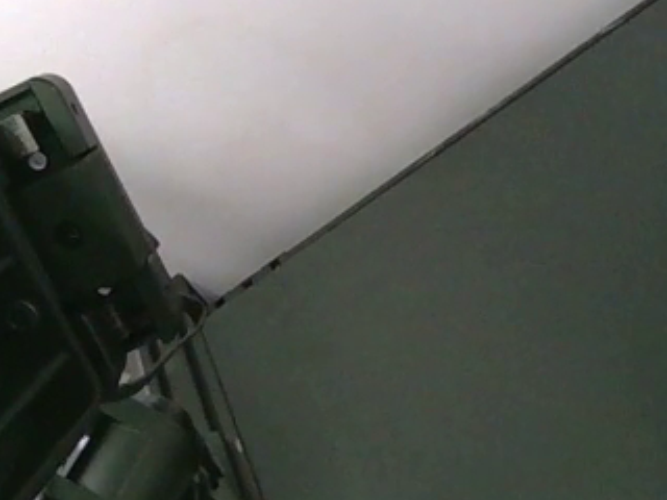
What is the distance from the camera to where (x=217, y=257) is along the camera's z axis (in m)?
0.791

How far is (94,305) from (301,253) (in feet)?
1.866

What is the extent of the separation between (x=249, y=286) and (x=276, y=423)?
0.516 feet

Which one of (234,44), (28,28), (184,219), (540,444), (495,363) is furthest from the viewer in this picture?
(184,219)

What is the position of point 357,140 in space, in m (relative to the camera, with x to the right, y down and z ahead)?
(0.020, -0.095, 0.783)

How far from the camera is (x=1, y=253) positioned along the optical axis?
0.552ft

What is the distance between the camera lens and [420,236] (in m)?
0.700

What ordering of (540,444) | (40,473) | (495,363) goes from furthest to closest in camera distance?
(495,363)
(540,444)
(40,473)

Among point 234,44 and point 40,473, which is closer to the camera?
point 40,473

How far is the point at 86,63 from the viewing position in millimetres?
671

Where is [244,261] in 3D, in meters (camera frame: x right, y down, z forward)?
(-0.079, 0.010, 0.802)

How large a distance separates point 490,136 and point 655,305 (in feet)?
0.788

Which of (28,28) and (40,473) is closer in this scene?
(40,473)

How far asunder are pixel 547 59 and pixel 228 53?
0.293 meters

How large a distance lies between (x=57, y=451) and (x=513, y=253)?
1.655 feet

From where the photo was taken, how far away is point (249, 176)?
0.764 meters

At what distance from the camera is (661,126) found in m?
0.650

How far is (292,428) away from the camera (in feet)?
2.052

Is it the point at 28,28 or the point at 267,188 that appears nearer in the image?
the point at 28,28

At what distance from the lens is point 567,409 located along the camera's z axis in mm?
529

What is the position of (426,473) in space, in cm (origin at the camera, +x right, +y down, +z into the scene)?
(5.5, 13.3, 54.8)

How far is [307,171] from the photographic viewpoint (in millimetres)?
781

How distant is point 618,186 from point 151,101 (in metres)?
0.355
